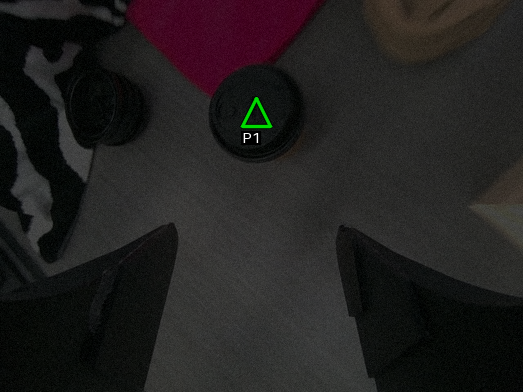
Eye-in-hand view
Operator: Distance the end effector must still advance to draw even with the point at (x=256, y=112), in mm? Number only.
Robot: 147
